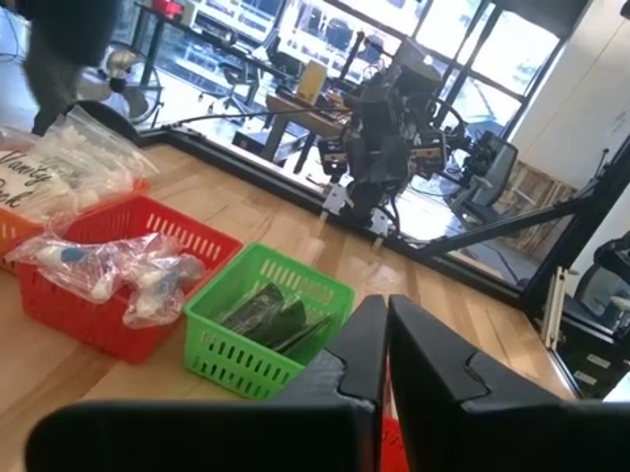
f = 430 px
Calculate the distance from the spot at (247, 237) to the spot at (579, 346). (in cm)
66.3
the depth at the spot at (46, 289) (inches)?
11.7
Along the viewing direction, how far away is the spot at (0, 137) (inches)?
14.7
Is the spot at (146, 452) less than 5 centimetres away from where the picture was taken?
Yes.
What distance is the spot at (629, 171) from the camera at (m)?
0.658
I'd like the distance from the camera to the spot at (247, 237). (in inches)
22.4
